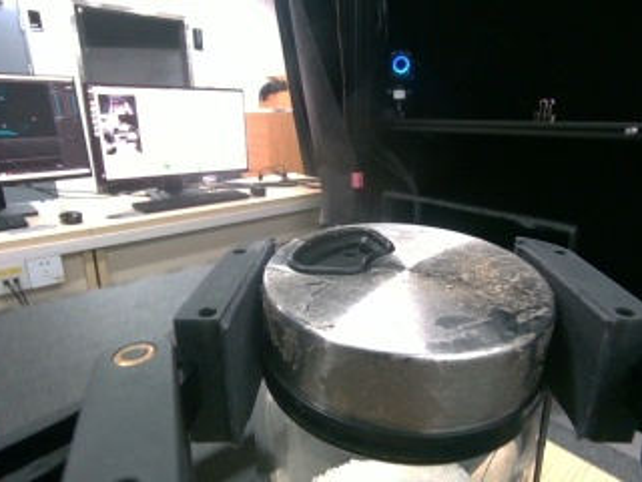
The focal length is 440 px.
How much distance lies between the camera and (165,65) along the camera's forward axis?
3153 mm

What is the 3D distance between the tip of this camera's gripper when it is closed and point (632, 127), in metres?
1.159

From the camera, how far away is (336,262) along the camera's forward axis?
93 millimetres

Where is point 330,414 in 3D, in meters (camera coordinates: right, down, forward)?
(0.002, 0.028, 0.071)

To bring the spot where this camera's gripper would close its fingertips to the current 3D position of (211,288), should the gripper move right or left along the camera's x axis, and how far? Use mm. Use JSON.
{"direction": "left", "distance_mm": 38}

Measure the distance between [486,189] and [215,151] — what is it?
1125 millimetres

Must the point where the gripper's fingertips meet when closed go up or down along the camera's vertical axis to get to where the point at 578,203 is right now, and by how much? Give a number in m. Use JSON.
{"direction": "up", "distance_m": 0.112}

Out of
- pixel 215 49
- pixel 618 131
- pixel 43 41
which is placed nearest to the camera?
pixel 618 131

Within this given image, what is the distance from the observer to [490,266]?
3.60 inches

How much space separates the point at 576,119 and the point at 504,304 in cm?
126.4

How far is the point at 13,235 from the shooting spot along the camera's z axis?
1.328 meters

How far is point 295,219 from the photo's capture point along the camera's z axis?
1.937 m

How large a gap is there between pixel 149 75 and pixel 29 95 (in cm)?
172.1

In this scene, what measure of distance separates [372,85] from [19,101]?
1.191 meters

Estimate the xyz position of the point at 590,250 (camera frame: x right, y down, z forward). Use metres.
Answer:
(0.769, 0.026, 1.189)

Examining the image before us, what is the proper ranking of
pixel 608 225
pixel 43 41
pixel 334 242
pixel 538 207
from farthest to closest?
pixel 43 41 > pixel 538 207 > pixel 608 225 > pixel 334 242

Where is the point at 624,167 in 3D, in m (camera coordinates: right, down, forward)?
(0.776, -0.187, 1.058)

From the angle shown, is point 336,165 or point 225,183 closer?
point 336,165

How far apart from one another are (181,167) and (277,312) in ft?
6.124

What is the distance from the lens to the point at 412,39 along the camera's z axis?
1.494 meters

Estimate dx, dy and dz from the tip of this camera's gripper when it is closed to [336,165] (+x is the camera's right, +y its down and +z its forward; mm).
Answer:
(43, -294, 1556)

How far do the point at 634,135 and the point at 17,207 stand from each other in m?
1.913

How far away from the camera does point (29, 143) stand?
155.5cm

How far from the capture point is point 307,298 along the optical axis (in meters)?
0.080

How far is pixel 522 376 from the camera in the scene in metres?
0.070

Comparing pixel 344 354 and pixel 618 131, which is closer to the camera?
pixel 344 354
